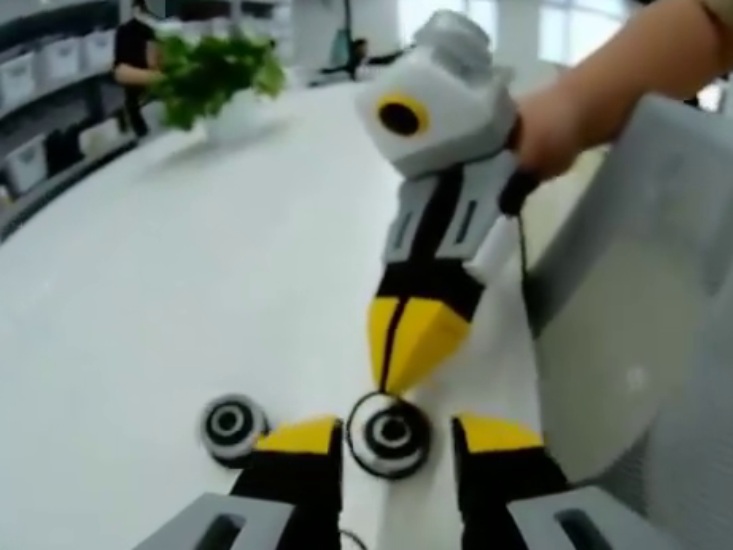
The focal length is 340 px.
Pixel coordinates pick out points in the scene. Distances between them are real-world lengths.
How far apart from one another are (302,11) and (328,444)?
5430 mm

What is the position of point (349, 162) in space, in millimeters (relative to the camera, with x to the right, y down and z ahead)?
(-30, -179, 523)

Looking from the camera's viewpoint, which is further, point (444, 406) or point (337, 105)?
point (337, 105)

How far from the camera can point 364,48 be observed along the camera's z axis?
3812 millimetres

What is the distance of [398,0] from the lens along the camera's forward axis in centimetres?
360.2

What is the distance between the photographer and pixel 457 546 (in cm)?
12.0

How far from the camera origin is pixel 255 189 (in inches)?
18.59

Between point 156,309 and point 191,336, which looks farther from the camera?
point 156,309

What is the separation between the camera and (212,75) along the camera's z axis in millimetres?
590

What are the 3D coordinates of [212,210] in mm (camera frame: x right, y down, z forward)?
(-216, -87, 432)

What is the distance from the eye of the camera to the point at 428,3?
3.55m

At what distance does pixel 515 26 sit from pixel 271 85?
4.68 meters

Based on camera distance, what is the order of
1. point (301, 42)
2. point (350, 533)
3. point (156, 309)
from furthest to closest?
point (301, 42) → point (156, 309) → point (350, 533)

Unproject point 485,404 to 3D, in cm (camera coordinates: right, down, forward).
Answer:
(7.0, 7.8, 18.3)

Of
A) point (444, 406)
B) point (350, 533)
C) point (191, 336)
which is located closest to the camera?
point (350, 533)

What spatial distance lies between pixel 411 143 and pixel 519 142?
70 mm

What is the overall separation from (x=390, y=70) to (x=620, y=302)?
208 mm

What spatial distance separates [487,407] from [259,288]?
0.682 ft

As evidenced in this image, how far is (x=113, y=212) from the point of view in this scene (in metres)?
0.50

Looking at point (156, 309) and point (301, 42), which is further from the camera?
point (301, 42)

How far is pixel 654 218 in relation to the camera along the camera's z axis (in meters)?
0.16

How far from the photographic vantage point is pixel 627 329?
0.568 ft

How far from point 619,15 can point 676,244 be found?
5.70 metres
